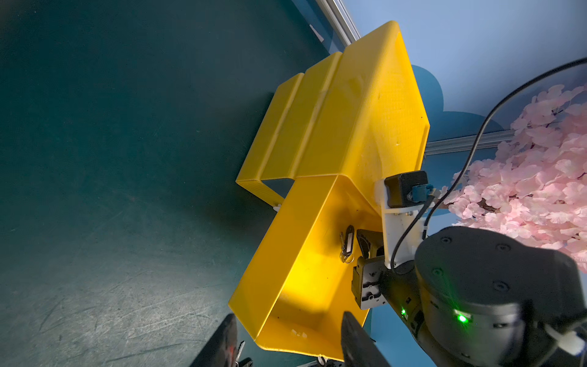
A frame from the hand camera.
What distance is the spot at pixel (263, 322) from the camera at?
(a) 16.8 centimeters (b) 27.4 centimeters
a

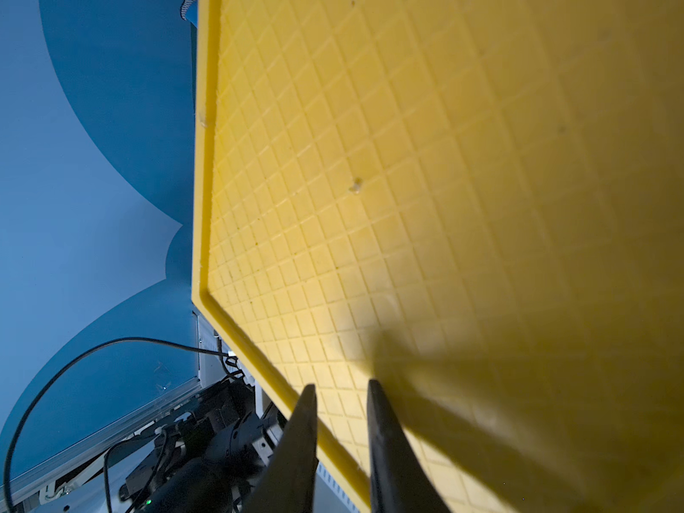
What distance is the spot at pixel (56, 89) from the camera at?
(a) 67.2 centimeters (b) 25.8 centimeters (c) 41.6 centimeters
c

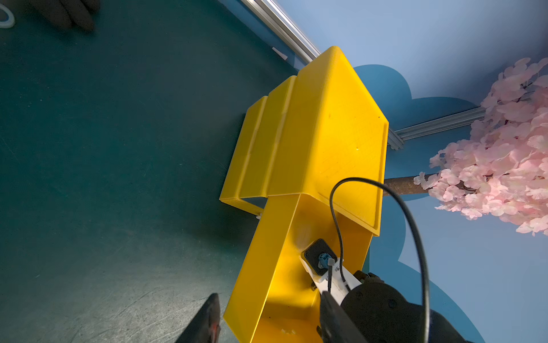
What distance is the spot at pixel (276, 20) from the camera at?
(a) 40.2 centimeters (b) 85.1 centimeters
a

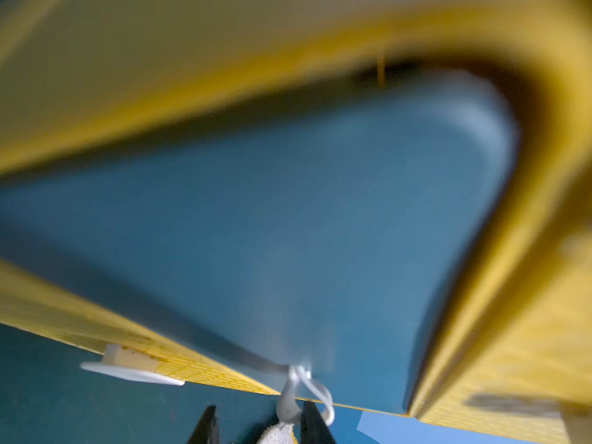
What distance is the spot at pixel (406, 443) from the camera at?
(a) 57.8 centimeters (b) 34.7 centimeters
a

